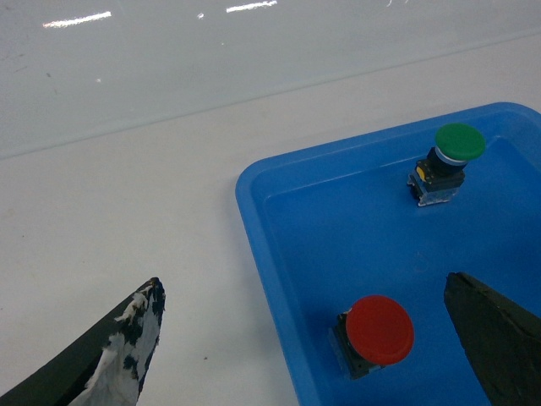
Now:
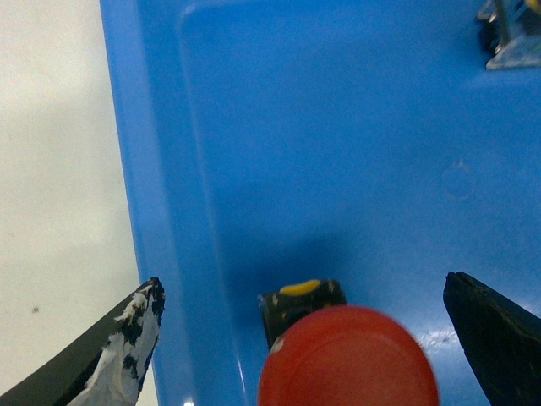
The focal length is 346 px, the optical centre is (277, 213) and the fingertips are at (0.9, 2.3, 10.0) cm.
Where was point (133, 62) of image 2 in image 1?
[254, 218]
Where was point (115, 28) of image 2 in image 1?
[243, 205]
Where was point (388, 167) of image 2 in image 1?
[381, 260]
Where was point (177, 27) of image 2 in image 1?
[263, 205]
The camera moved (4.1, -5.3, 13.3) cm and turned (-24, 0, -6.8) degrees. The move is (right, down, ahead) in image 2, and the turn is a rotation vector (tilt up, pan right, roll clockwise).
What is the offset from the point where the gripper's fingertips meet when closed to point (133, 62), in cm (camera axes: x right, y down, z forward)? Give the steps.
In image 1: (254, 218)
Lens distortion: small
With the camera's turn undone = (254, 218) rotated by (24, 0, 6.8) degrees = (261, 62)
Parallax in x = 261 - 133 = 128 px
Pixels from centre = 261 - 277 = -16 px
Depth = (focal length * move right - pixels from centre * move ahead) / parallax = (346 * 4.1 - (-16) * 13.3) / 128 = (1418.6 - (-212.8)) / 128 = 1631.4 / 128 = 12.7 cm
Right of the camera = (x - centre x) * depth / focal length = (133 - 277) * 12.7 / 346 = -5.3 cm
Down from the camera = (y - centre y) * depth / focal length = (62 - 213) * 12.7 / 346 = -5.5 cm
From the fingertips = (right, down, depth) - fingertips = (-5.3, -5.5, 12.7) - (0.9, 2.3, 10.0) = (-6.2, -7.8, 2.7) cm
Between the fingers? no
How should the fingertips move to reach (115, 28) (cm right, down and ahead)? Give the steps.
In image 1: (243, 205)
Lens distortion: small
With the camera's turn undone = (243, 205) rotated by (24, 0, 6.8) degrees = (250, 45)
Parallax in x = 250 - 115 = 135 px
Pixels from centre = 250 - 277 = -27 px
Depth = (focal length * move right - pixels from centre * move ahead) / parallax = (346 * 4.1 - (-27) * 13.3) / 135 = (1418.6 - (-359.1)) / 135 = 1777.7 / 135 = 13.2 cm
Right of the camera ≈ -6.3 cm
Down from the camera ≈ -7.2 cm
From the fingertips = (right, down, depth) - fingertips = (-6.3, -7.2, 13.2) - (0.9, 2.3, 10.0) = (-7.2, -9.5, 3.2) cm
Between the fingers? no
